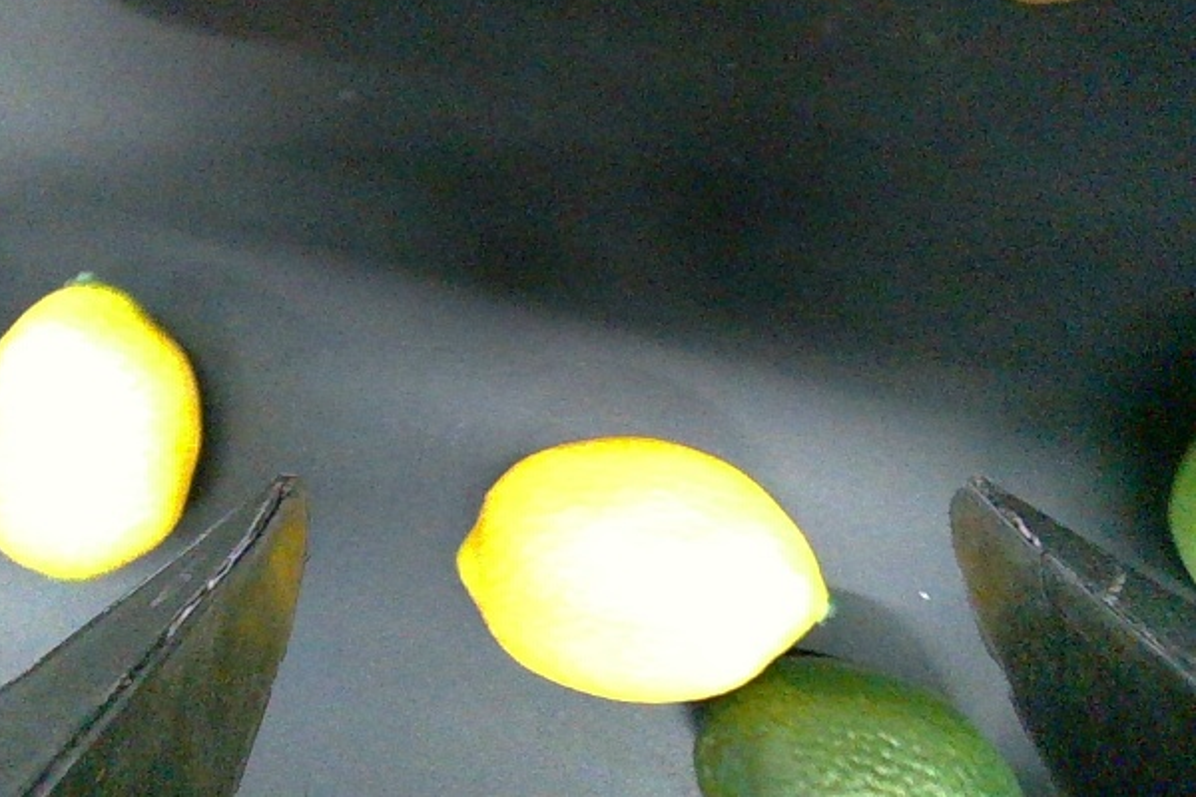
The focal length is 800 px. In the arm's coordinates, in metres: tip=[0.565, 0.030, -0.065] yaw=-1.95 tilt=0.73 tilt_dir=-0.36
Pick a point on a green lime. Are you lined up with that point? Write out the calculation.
Green lime: pixel (848, 740)
Going straight down, the gripper lands at: (594, 500)
Error right in the image ≈ 0.063 m
Error up in the image ≈ -0.057 m
Image right, in the arm's axes = (cos(yaw), sin(yaw)) = (cos(-1.95), sin(-1.95)) = (-0.370, -0.929)
Image up, in the arm's axes = (-sin(yaw), cos(yaw)) = (0.929, -0.370)
Move = error right × image right + error up × image up = 0.063 × (-0.370, -0.929) + (-0.057) × (0.929, -0.370) = (-0.076, -0.037) m
Goal = tip + move = (0.565, 0.030) + (-0.076, -0.037) = (0.489, -0.007) m
Distance to move = √((-0.076)² + (-0.037)²) = 0.085 m
Lined up (within 0.02 m)? 0.085 ≥ 0.02, so no
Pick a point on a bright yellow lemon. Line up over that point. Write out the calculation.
Bright yellow lemon: pixel (638, 568)
Going straight down, the gripper lands at: (594, 500)
Error right in the image ≈ 0.011 m
Error up in the image ≈ -0.016 m
Image right, in the arm's axes = (cos(yaw), sin(yaw)) = (cos(-1.95), sin(-1.95)) = (-0.370, -0.929)
Image up, in the arm's axes = (-sin(yaw), cos(yaw)) = (0.929, -0.370)
Move = error right × image right + error up × image up = 0.011 × (-0.370, -0.929) + (-0.016) × (0.929, -0.370) = (-0.019, -0.004) m
Goal = tip + move = (0.565, 0.030) + (-0.019, -0.004) = (0.546, 0.026) m
Distance to move = √((-0.019)² + (-0.004)²) = 0.019 m
Lined up before moving (within 0.02 m)? 0.019 < 0.02, so yes
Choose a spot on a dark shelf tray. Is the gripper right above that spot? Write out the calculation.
Dark shelf tray: pixel (579, 222)
Going straight down, the gripper lands at: (594, 500)
Error right in the image ≈ -0.003 m
Error up in the image ≈ 0.084 m
Image right, in the arm's axes = (cos(yaw), sin(yaw)) = (cos(-1.95), sin(-1.95)) = (-0.370, -0.929)
Image up, in the arm's axes = (-sin(yaw), cos(yaw)) = (0.929, -0.370)
Move = error right × image right + error up × image up = -0.003 × (-0.370, -0.929) + 0.084 × (0.929, -0.370) = (0.079, -0.028) m
Goal = tip + move = (0.565, 0.030) + (0.079, -0.028) = (0.644, 0.002) m
Distance to move = √(0.079² + (-0.028)²) = 0.084 m
Lined up (within 0.02 m)? 0.084 ≥ 0.02, so no
